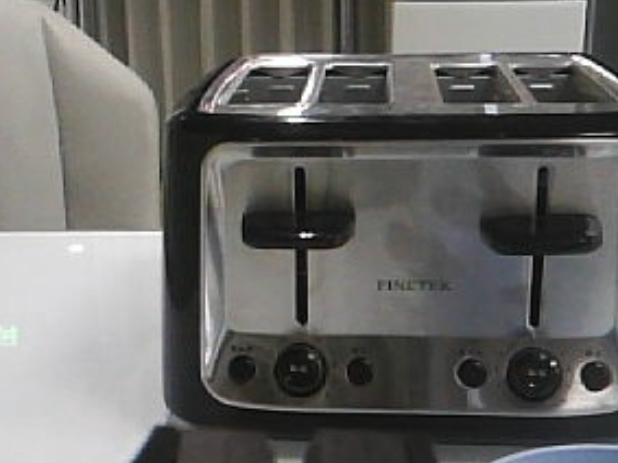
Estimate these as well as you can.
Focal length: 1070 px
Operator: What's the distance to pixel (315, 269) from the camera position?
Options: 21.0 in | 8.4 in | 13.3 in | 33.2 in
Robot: 21.0 in
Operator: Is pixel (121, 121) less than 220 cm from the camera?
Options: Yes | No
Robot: Yes
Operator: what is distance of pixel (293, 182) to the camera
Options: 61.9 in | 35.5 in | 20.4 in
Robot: 20.4 in
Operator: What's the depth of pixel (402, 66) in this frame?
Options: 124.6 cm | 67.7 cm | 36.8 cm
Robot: 67.7 cm
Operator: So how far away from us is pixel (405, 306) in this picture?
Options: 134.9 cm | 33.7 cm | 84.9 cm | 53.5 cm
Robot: 53.5 cm
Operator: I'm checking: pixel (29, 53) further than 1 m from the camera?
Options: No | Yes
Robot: Yes
